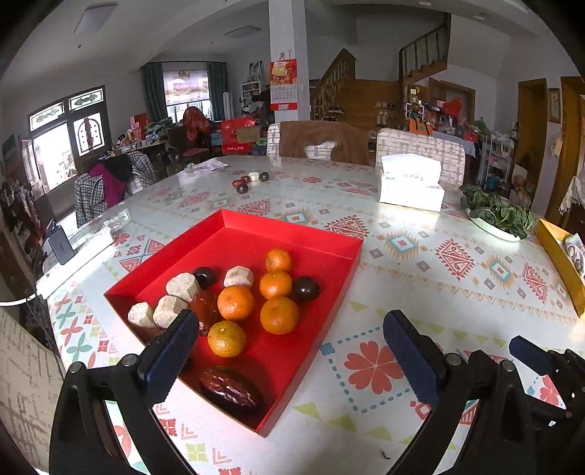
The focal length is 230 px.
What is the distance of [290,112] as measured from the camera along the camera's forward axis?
91.30 inches

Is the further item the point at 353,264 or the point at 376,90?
the point at 376,90

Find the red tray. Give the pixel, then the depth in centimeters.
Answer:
(351,270), 23.0 centimeters

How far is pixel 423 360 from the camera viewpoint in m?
0.065

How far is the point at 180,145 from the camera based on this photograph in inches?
115.25

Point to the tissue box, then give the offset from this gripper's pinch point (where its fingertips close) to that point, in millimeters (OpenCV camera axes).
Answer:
(409, 185), offset (231, -154, 257)

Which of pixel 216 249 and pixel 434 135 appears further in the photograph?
pixel 434 135

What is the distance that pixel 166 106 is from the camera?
4.102 metres

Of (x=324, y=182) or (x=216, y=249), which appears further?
(x=324, y=182)

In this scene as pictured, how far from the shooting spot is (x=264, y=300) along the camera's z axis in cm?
23.5

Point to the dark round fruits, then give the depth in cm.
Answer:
[306, 289], 22.1 cm

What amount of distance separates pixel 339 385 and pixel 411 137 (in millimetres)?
936

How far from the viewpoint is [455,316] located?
19.4 cm

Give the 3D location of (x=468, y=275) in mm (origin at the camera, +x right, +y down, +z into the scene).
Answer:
(248, 41, 243)

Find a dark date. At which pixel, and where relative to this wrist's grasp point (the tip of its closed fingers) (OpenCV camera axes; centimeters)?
[231,395], offset (-4.1, 6.9, -0.3)

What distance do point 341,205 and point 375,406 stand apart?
35.7cm

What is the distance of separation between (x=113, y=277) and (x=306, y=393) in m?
0.326

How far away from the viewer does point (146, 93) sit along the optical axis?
11.759 feet

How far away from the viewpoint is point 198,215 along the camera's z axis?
424mm

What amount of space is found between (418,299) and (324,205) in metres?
0.263

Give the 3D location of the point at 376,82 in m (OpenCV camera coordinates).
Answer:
(1.604, -3.127, 3.214)
